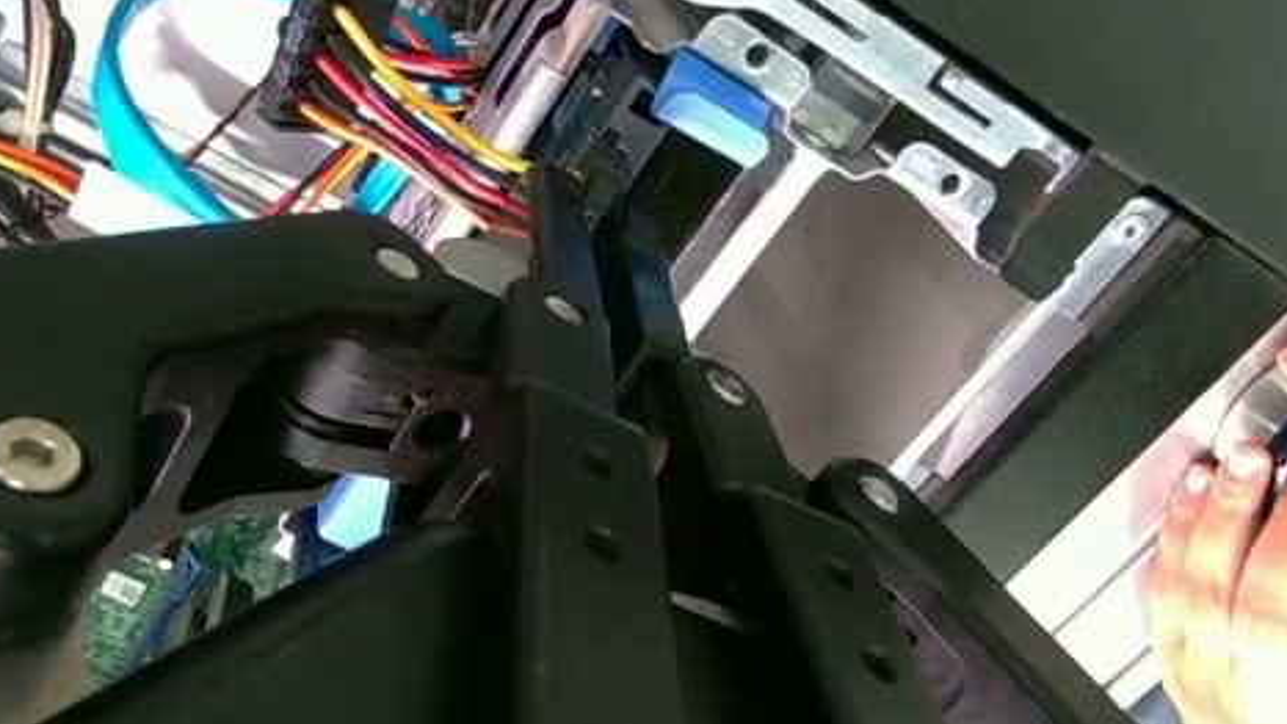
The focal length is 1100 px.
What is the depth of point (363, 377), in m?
0.111
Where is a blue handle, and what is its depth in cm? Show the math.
Position in the image: (708, 103)
Opposite edges: (660, 77), (769, 137)
Span in the image = sqrt((769 - 660)^2 + (137 - 77)^2) = 124 px
Real span ≈ 1.7 cm
Depth = focal length * real span / span in the image = 1100 * 1.7 / 124 = 15.1 cm
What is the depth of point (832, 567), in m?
0.095
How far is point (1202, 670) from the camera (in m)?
0.384
